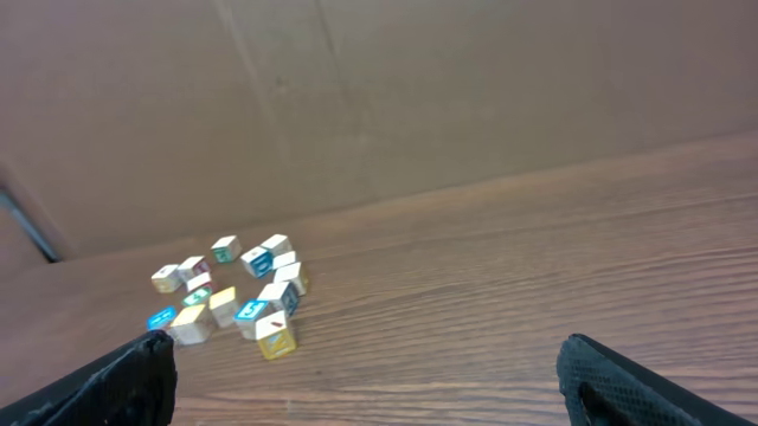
**If a conveyor moved the cube at (x=277, y=343) sideways until it reached the gripper, would it carry the cube at (x=277, y=343) left or right in the camera image? Answer in JSON.**
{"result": "right"}

**Would the numbered block at (x=193, y=326) survive a crop that discards everything to the left of the gripper? Answer in JSON.**
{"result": "no"}

